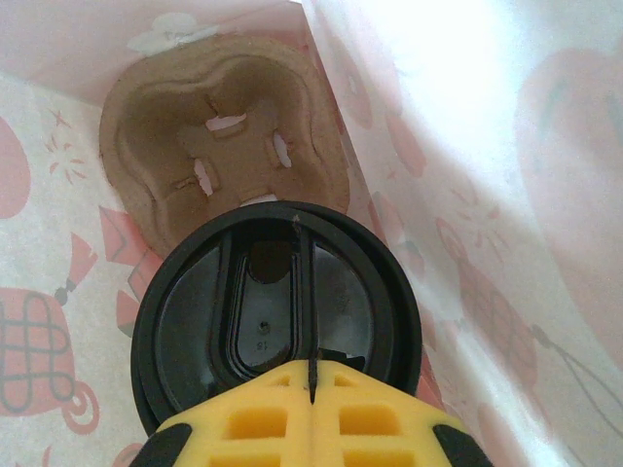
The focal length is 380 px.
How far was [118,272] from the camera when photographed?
16.1 centimetres

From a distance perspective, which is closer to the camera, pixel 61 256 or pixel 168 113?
pixel 61 256

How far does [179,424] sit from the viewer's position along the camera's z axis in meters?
0.06

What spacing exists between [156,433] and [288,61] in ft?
0.52

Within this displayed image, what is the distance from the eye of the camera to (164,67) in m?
0.17

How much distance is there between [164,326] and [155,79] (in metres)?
0.12

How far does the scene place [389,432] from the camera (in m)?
0.07

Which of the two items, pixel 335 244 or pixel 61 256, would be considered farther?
pixel 61 256

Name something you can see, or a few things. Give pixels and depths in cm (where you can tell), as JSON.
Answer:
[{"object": "black-lidded coffee cup", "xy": [273, 302]}, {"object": "cardboard cup carrier", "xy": [195, 107], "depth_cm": 18.8}]

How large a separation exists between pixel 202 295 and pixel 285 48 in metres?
0.12

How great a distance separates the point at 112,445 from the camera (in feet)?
0.43

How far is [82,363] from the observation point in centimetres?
13.1

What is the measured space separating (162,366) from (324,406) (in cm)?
5.9

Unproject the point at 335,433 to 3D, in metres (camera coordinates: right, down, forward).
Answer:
(0.004, 0.031, 0.061)

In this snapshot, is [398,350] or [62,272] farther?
[62,272]

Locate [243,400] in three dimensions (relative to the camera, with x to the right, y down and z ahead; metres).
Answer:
(-0.013, 0.031, 0.072)

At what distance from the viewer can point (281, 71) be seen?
175 mm

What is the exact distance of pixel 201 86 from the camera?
176mm
